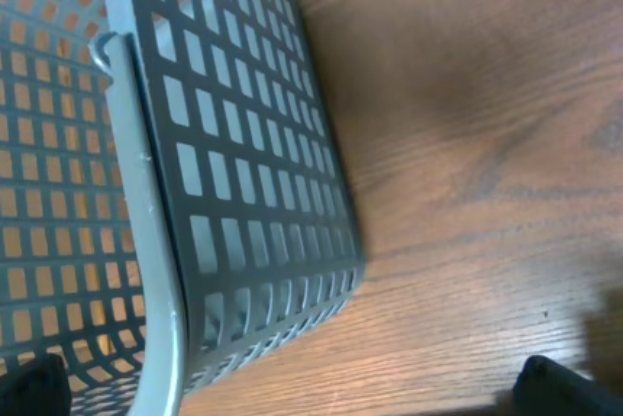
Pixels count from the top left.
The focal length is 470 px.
Lateral shift needed to align the end effector with the basket at x=118, y=229? Answer: Just about 17 centimeters to the left.
Report the distance the basket at x=118, y=229 lies ahead of the fingertips along the gripper's heading. Answer: The basket at x=118, y=229 is 36 centimeters ahead.
